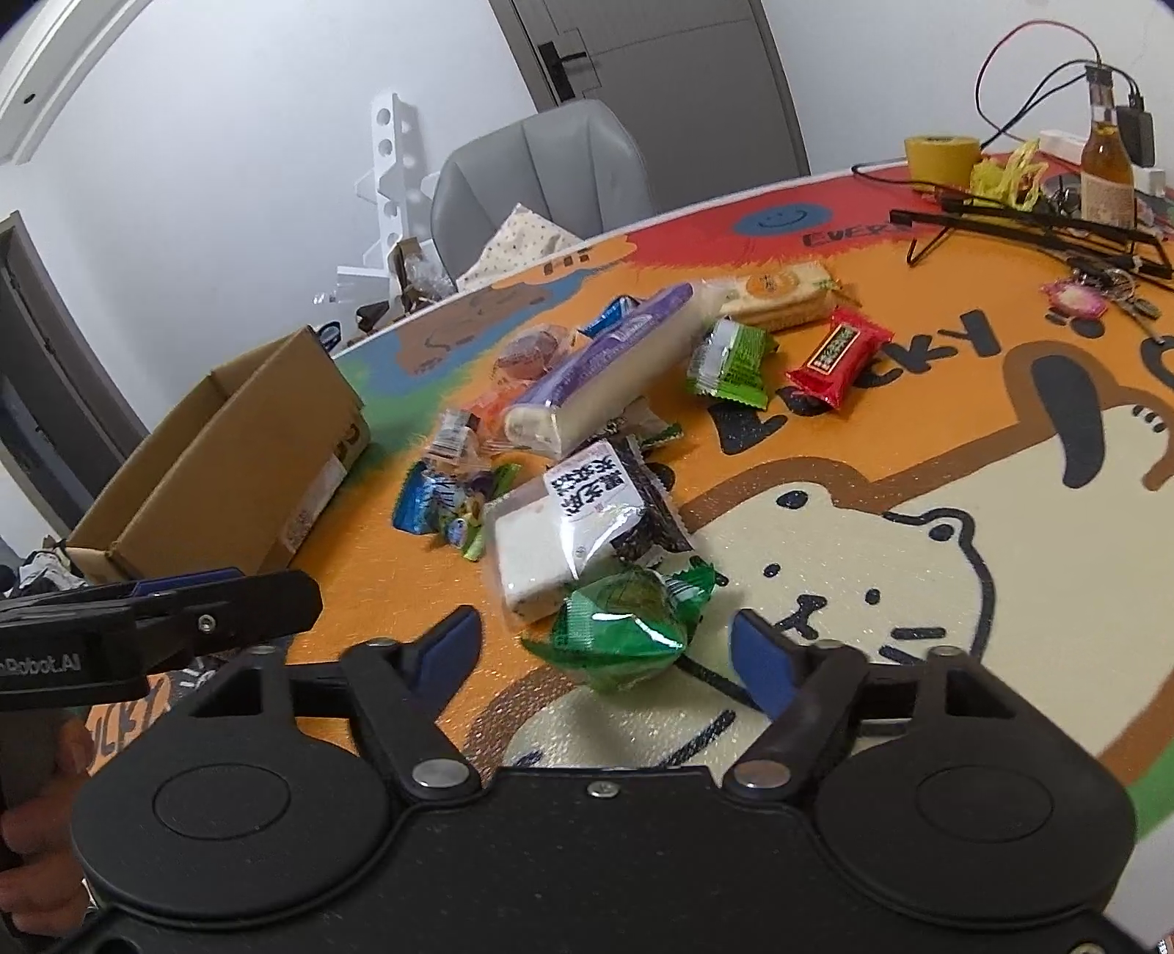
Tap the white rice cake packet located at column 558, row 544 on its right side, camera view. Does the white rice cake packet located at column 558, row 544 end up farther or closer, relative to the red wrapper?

Farther

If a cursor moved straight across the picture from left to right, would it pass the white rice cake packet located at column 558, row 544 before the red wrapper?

Yes

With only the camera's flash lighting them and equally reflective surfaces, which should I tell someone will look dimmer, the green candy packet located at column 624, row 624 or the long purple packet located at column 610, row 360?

The long purple packet

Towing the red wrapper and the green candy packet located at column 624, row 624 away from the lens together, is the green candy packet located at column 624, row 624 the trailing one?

Yes

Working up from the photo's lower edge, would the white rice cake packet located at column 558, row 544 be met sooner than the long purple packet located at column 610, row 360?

Yes

